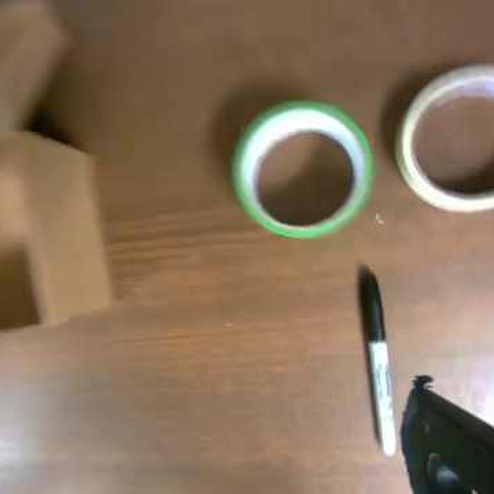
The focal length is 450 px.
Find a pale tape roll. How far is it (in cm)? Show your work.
Position in the image: (479, 81)
Opposite edges: (462, 67), (486, 209)
Apparent span = sqrt((486 - 462)^2 + (209 - 67)^2) = 144 px
True span ≈ 10.2 cm
Distance = focal length * true span / apparent span = 450 * 10.2 / 144 = 31.9 cm
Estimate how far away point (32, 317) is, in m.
0.415
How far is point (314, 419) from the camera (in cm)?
35.5
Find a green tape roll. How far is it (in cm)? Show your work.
Position in the image: (297, 117)
Opposite edges: (233, 170), (372, 170)
Apparent span = 372 - 233 = 139 px
True span ≈ 9.7 cm
Distance = focal length * true span / apparent span = 450 * 9.7 / 139 = 31.4 cm
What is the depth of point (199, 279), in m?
0.378
